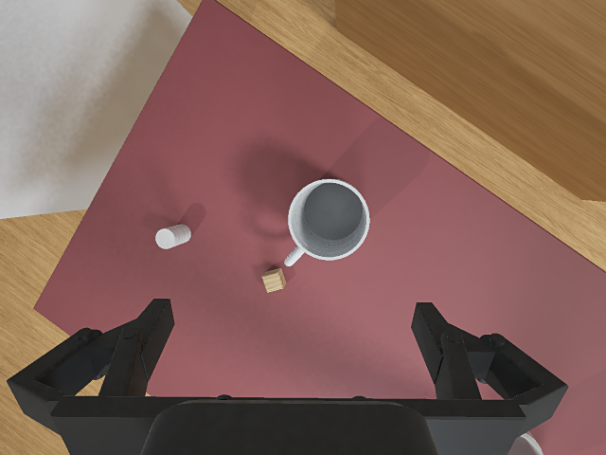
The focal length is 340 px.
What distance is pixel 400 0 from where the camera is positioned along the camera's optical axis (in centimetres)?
68.5

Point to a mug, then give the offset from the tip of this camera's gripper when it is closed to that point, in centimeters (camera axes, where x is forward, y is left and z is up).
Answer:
(328, 221), offset (30.8, -3.7, 4.3)

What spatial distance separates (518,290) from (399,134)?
24.8 cm

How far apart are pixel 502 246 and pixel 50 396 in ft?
1.512

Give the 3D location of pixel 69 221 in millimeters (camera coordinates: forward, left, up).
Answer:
(1264, 862, 23)

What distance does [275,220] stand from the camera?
18.15 inches

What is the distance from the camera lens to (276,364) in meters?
0.490

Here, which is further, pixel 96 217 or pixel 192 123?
pixel 96 217

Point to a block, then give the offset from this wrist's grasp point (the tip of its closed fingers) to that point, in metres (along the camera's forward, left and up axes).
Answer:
[274, 280], offset (0.309, 0.034, -0.034)

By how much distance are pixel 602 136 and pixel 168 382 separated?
2.941 feet

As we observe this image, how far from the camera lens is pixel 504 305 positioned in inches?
17.19

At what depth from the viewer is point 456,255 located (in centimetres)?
43.6

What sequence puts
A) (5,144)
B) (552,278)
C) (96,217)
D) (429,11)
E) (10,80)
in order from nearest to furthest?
(552,278)
(96,217)
(10,80)
(5,144)
(429,11)

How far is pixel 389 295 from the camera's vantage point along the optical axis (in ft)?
1.491

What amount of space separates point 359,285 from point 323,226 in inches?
3.70

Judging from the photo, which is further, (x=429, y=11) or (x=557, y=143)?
(x=557, y=143)

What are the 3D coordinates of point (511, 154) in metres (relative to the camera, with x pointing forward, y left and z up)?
(1.035, -0.631, 0.219)

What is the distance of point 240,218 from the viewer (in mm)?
467

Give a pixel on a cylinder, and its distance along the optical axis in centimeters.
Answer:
[172, 236], 43.5 centimeters

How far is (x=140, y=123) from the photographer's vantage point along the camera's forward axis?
0.467 metres
